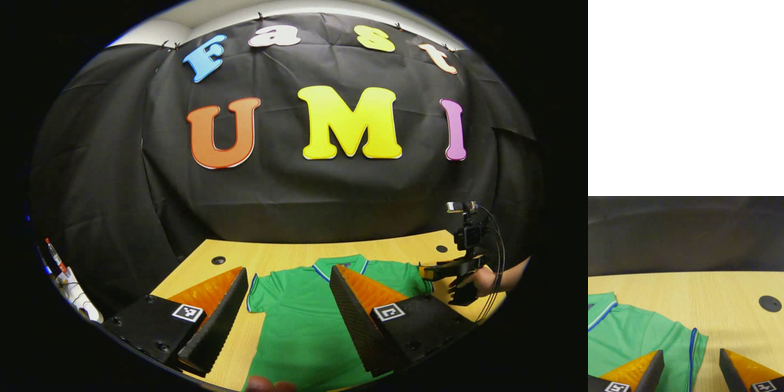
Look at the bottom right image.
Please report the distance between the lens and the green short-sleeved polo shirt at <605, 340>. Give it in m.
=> It's about 0.200 m away.
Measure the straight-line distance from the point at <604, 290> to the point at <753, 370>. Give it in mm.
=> Looks like 366 mm.
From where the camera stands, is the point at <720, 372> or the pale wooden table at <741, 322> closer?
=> I'd say the point at <720, 372>.
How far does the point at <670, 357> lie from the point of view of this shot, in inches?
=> The camera is 7.3 in from the point at <670, 357>.
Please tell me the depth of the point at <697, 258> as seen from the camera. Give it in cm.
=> 36.4 cm.
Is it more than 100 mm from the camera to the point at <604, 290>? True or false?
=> True.
